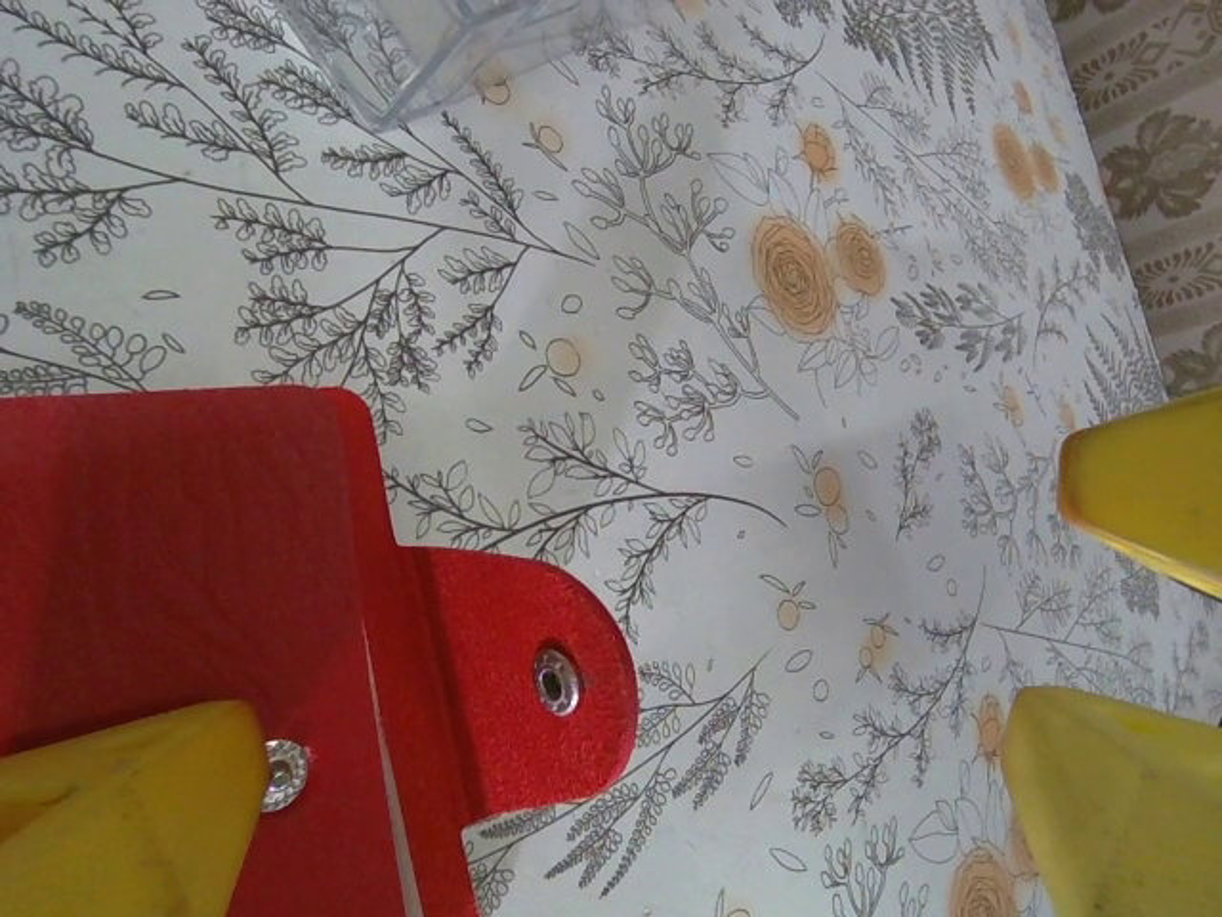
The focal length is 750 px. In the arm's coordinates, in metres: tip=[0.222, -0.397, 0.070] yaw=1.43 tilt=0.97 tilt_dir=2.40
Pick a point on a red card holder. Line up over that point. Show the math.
Red card holder: at (201, 553)
Going straight down, the gripper lands at: (568, 728)
Error right in the picture ≈ -0.046 m
Error up in the picture ≈ 0.023 m
Picture right, in the arm's axes = (cos(yaw), sin(yaw)) = (cos(1.43), sin(1.43)) = (0.140, 0.990)
Picture up, in the arm's axes = (-sin(yaw), cos(yaw)) = (-0.990, 0.140)
Move = error right * picture right + error up * picture up = -0.046 * (0.140, 0.990) + 0.023 * (-0.990, 0.140) = (-0.029, -0.042) m
New position = tip + move = (0.222, -0.397) + (-0.029, -0.042) = (0.193, -0.439) m
Length of the move = sqrt((-0.029)^2 + (-0.042)^2) = 0.051 m
Lined up to begin with (within 0.02 m)? 0.051 >= 0.02, so no
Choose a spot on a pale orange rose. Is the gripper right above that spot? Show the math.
Pale orange rose: at (791, 266)
Going straight down, the gripper lands at: (568, 728)
Error right in the picture ≈ 0.105 m
Error up in the picture ≈ 0.128 m
Picture right, in the arm's axes = (cos(yaw), sin(yaw)) = (cos(1.43), sin(1.43)) = (0.140, 0.990)
Picture up, in the arm's axes = (-sin(yaw), cos(yaw)) = (-0.990, 0.140)
Move = error right * picture right + error up * picture up = 0.105 * (0.140, 0.990) + 0.128 * (-0.990, 0.140) = (-0.112, 0.122) m
New position = tip + move = (0.222, -0.397) + (-0.112, 0.122) = (0.110, -0.275) m
Length of the move = sqrt((-0.112)^2 + 0.122^2) = 0.166 m
Lined up (within 0.02 m)? 0.166 >= 0.02, so no
